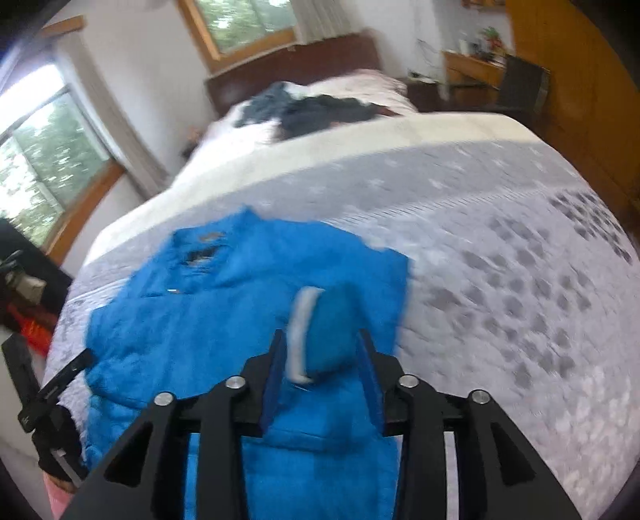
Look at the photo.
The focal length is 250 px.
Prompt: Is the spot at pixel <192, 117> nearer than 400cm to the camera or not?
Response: Yes.

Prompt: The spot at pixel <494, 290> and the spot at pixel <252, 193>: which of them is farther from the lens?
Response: The spot at pixel <252, 193>.

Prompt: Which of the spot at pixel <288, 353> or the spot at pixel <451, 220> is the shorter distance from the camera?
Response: The spot at pixel <288, 353>.

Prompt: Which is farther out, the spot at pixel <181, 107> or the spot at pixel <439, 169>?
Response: The spot at pixel <181, 107>.

